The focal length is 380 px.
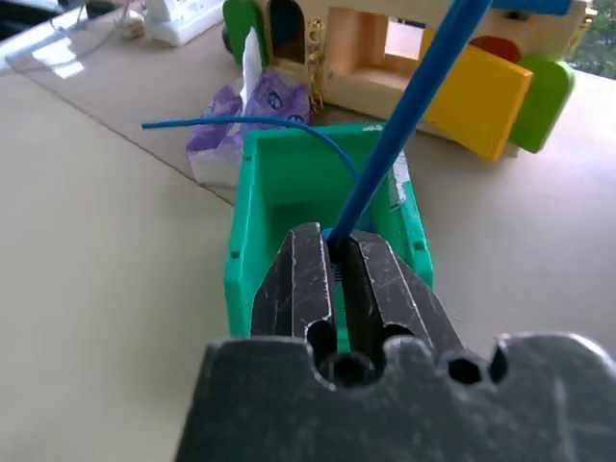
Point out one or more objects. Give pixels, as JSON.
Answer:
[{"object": "bin", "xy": [288, 183]}, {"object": "blue cable", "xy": [404, 115]}]

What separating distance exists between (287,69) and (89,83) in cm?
31.8

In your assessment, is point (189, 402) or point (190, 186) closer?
point (189, 402)

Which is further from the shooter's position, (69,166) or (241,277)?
(69,166)

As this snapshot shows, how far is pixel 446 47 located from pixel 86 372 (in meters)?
0.307

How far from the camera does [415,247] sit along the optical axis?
0.725ft

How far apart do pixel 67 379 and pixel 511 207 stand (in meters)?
0.383

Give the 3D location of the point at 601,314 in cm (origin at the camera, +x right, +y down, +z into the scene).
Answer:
(21.1, 6.1, 26.5)

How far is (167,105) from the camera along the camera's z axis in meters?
0.490

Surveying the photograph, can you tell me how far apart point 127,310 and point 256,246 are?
5.02 inches

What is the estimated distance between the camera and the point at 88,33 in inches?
25.92

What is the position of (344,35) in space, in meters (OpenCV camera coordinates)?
(0.043, -0.202, 0.395)

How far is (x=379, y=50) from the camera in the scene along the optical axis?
0.455 metres

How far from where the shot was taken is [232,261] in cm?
22.2

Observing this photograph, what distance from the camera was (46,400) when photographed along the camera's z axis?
260mm

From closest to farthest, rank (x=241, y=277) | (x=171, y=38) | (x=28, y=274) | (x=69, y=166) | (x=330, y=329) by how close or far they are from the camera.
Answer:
(x=330, y=329), (x=241, y=277), (x=28, y=274), (x=69, y=166), (x=171, y=38)

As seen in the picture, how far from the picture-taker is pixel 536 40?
292 millimetres

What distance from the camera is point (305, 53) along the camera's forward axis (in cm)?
39.7
